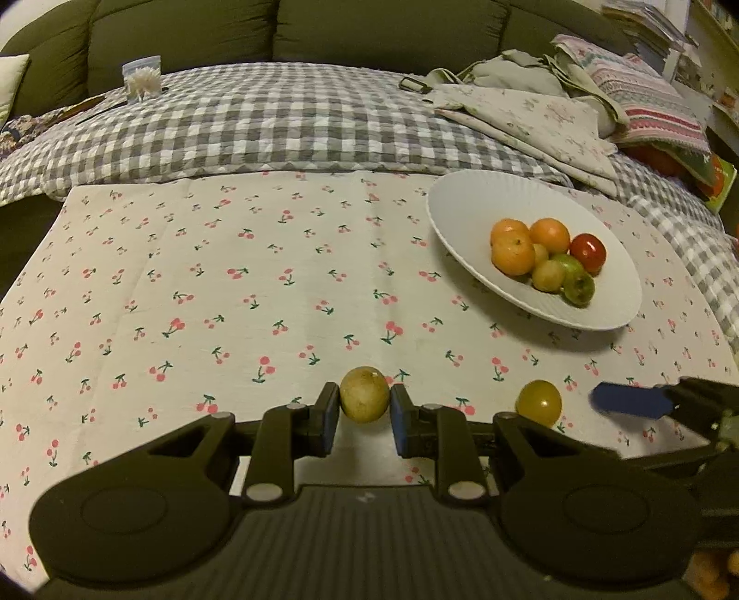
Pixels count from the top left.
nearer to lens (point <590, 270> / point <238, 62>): point <590, 270>
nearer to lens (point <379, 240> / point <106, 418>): point <106, 418>
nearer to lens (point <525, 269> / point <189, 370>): point <189, 370>
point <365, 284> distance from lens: 0.26 metres
